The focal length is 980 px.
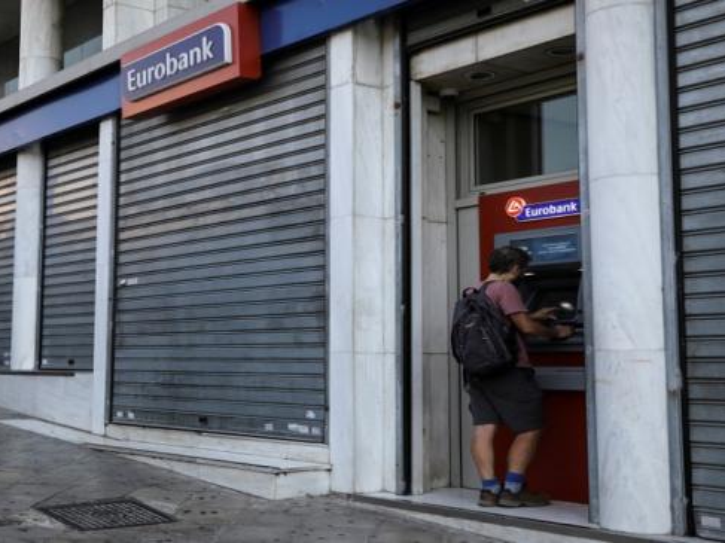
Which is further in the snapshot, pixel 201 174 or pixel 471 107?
pixel 201 174

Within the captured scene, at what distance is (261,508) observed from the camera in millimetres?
6401

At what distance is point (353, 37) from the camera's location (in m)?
7.05

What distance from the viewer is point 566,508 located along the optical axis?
593cm

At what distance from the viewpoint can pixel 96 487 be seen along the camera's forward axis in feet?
22.6

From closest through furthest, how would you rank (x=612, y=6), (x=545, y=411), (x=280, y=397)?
1. (x=612, y=6)
2. (x=545, y=411)
3. (x=280, y=397)

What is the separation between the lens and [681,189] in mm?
5148

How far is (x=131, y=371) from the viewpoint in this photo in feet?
30.5

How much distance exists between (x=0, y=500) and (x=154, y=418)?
267 centimetres

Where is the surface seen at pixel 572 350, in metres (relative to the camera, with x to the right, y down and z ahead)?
(1.32, 0.50, 6.13)

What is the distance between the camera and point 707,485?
4932mm

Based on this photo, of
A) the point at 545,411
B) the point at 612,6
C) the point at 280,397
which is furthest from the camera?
the point at 280,397

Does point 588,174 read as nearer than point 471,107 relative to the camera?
Yes

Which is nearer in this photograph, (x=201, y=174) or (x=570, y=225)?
(x=570, y=225)

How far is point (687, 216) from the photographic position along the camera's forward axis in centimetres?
510

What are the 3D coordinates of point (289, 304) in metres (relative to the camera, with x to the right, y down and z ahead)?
(-0.57, 0.25, 7.58)

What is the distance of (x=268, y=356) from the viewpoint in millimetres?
7727

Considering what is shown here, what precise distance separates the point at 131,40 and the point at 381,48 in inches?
123

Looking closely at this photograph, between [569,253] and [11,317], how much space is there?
792 cm

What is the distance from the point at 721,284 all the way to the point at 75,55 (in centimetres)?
968

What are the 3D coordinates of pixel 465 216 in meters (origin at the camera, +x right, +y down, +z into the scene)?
(0.74, -0.40, 7.06)

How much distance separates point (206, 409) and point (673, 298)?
452 centimetres

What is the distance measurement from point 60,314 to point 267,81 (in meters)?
4.44
